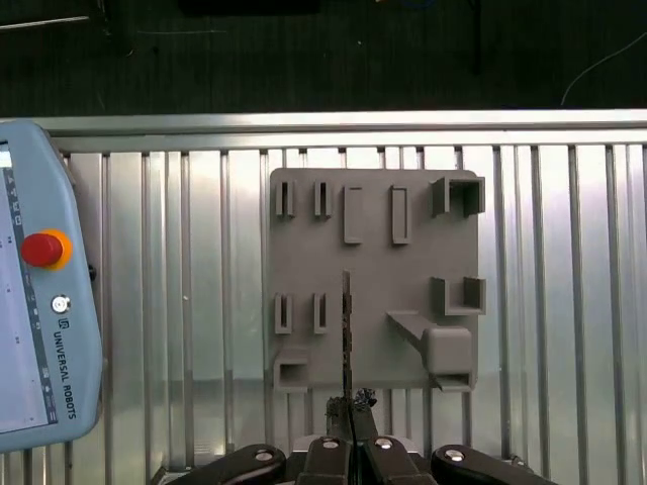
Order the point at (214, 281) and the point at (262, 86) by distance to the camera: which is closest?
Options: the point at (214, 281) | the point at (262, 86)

the point at (214, 281)

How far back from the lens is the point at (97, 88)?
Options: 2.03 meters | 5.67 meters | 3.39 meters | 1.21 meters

1.21 meters

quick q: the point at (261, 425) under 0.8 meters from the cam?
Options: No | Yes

Yes

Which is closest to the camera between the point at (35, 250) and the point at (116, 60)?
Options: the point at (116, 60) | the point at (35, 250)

the point at (35, 250)

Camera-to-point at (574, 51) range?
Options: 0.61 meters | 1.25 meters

1.25 meters

